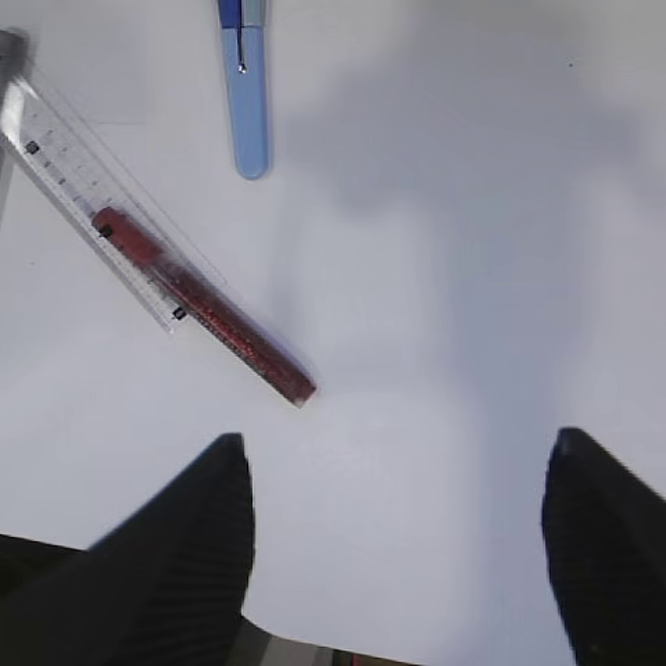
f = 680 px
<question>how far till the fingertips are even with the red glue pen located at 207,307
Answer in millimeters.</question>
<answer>195 mm.</answer>
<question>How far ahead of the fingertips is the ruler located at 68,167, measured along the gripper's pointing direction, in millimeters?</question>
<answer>226 mm.</answer>
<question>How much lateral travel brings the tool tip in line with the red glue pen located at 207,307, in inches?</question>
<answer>3 in left.</answer>
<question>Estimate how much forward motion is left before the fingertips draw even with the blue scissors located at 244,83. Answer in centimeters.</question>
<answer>23 cm.</answer>
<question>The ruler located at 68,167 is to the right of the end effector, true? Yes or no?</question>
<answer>No.</answer>
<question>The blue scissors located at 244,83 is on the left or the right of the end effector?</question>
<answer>Left.</answer>
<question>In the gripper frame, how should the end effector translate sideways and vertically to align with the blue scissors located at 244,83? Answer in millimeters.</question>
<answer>66 mm left and 36 mm up.</answer>
